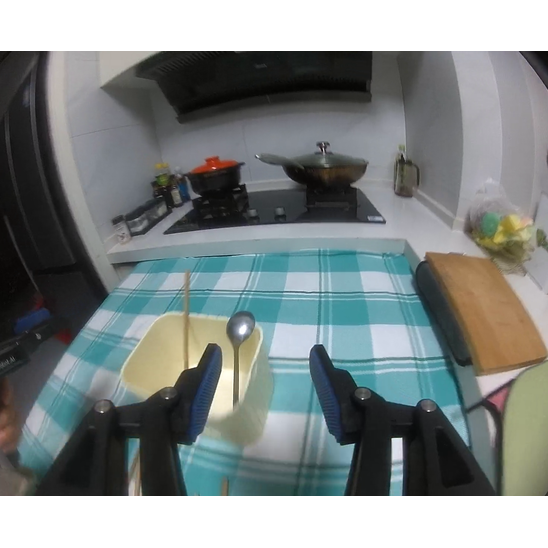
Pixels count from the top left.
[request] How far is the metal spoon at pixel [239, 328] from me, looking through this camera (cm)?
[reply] 26.0
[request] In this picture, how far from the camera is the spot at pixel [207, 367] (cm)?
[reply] 9.2
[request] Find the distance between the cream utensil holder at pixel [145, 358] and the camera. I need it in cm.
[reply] 25.5
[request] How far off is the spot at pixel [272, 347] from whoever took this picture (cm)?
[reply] 37.7
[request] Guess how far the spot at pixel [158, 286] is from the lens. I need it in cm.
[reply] 57.5
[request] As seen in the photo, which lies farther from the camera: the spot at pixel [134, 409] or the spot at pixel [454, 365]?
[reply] spot at pixel [454, 365]
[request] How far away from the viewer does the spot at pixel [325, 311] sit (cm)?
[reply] 43.3
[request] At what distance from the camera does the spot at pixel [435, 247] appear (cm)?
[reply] 48.9
